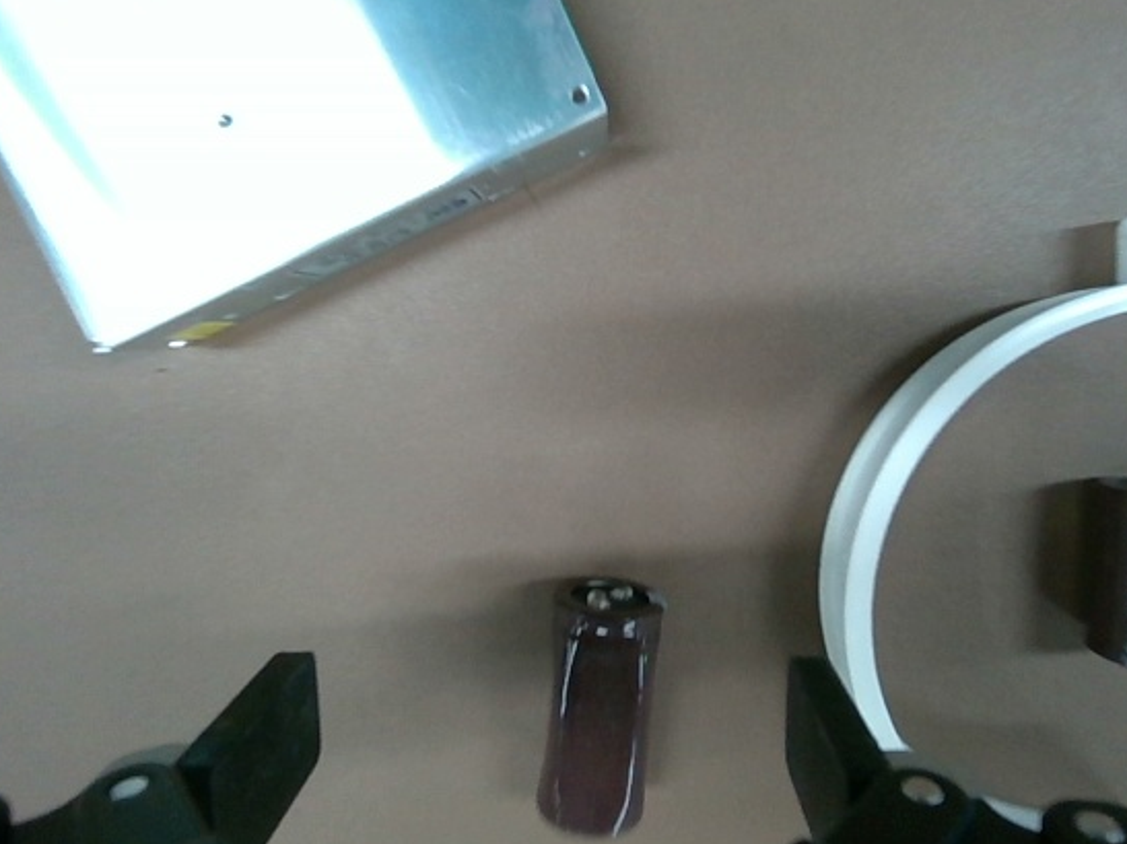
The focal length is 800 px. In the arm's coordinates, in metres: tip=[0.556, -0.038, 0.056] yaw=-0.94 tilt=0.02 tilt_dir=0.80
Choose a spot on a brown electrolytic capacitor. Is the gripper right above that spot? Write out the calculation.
Brown electrolytic capacitor: pixel (606, 616)
Spot straight below the gripper: (562, 630)
Offset right in the picture ≈ 0.012 m
Offset up in the picture ≈ 0.004 m
Picture right, in the arm's axes = (cos(yaw), sin(yaw)) = (cos(-0.94), sin(-0.94)) = (0.590, -0.808)
Picture up, in the arm's axes = (-sin(yaw), cos(yaw)) = (0.808, 0.590)
Move = offset right * picture right + offset up * picture up = 0.012 * (0.590, -0.808) + 0.004 * (0.808, 0.590) = (0.010, -0.007) m
Target = tip + move = (0.556, -0.038) + (0.010, -0.007) = (0.566, -0.045) m
Distance to move = sqrt(0.010^2 + (-0.007)^2) = 0.012 m
Lined up (within 0.02 m)? 0.012 < 0.02, so yes
